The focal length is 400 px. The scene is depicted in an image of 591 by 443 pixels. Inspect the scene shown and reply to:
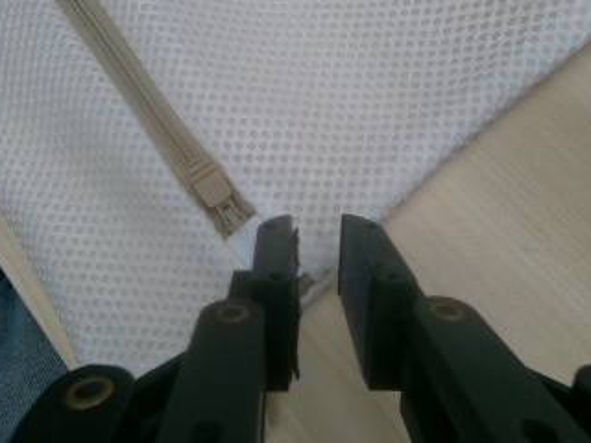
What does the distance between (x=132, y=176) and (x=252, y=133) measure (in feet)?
0.141

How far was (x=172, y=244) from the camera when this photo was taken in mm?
130

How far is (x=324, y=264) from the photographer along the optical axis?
0.116 m

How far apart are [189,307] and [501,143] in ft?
0.371

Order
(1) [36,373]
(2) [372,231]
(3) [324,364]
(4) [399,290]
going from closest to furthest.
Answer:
(4) [399,290], (2) [372,231], (3) [324,364], (1) [36,373]

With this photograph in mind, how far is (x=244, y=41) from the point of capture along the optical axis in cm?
14.3

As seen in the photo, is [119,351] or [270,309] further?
[119,351]

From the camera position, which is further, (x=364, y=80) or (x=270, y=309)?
(x=364, y=80)

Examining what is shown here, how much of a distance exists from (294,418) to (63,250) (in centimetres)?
9.4

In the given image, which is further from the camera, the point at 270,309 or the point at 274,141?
the point at 274,141

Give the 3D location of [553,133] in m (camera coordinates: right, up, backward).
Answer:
(0.084, 0.029, -0.134)

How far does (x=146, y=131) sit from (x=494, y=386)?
0.126 m

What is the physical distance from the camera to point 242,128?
0.448 ft

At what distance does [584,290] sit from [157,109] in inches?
5.95

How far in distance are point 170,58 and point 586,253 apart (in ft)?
0.502

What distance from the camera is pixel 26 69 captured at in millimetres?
144

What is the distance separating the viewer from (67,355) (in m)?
0.132

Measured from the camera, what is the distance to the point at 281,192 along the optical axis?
0.435 feet

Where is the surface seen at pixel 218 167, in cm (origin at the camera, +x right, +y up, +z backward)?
(-2.6, 1.8, -13.4)

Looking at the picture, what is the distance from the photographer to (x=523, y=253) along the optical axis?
0.430ft

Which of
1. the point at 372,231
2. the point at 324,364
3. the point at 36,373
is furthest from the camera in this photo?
the point at 36,373

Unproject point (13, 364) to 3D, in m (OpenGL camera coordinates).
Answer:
(-0.121, -0.061, -0.166)

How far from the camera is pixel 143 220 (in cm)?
13.2
